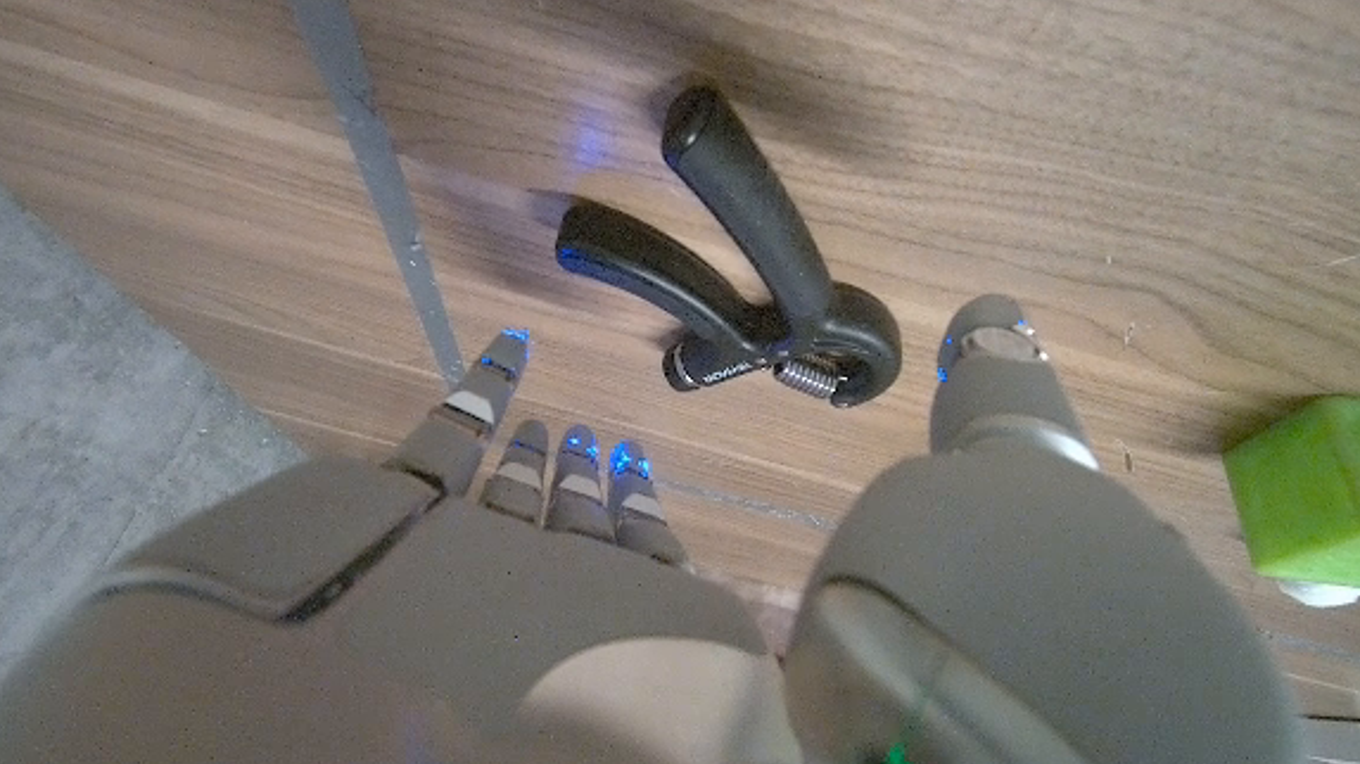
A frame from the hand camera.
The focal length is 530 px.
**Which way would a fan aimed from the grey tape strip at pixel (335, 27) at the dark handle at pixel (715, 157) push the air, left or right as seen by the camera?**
right

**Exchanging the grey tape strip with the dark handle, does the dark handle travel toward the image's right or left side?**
left

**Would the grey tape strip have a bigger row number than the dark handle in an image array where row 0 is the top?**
no

